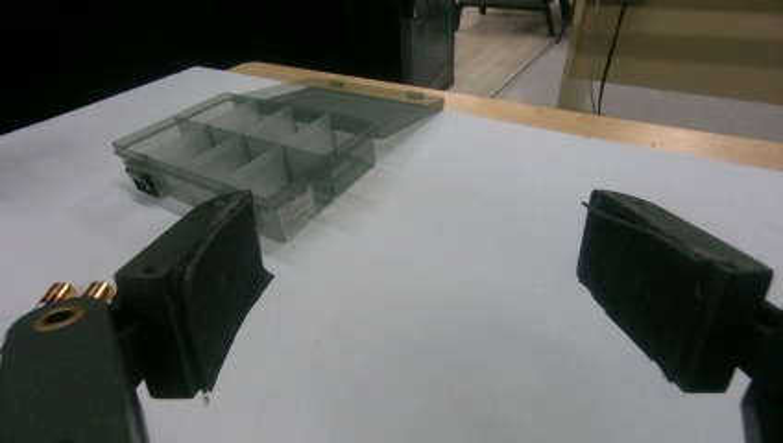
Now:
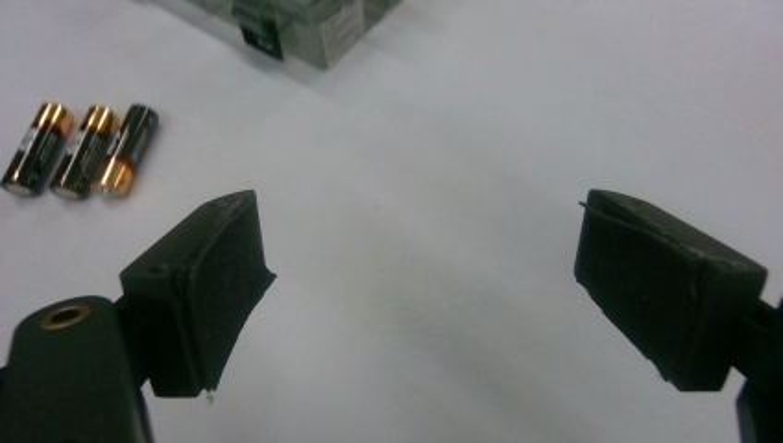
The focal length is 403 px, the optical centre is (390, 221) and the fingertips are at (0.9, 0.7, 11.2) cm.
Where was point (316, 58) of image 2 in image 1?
[276, 234]
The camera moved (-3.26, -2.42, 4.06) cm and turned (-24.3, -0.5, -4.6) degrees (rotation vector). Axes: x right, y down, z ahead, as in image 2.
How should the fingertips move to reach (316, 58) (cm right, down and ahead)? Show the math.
In image 1: (276, 234)
Lens distortion: small
Without the rotation = (276, 234) rotated by (24.3, 0.5, 4.6) degrees = (277, 45)
Shift in x = 277 - 316 = -39 px
Pixels from centre = 277 - 390 = -113 px
Depth = (focal length × move right - pixels from centre × move ahead) / shift = (403 × (-3.26) - (-113) × 4.06) / (-39) = (-1313.78 - (-458.78)) / (-39) = -855 / (-39) = 21.9 cm
Right of the camera = (x - centre x) × depth / focal length = (316 - 390) × 21.9 / 403 = -4.0 cm
Down from the camera = (y - centre y) × depth / focal length = (58 - 221) × 21.9 / 403 = -8.9 cm
From the fingertips = (right, down, depth) - fingertips = (-4.0, -8.9, 21.9) - (0.9, 0.7, 11.2) = (-4.9, -9.6, 10.7) cm
Would closing now pinch that exact spot? no
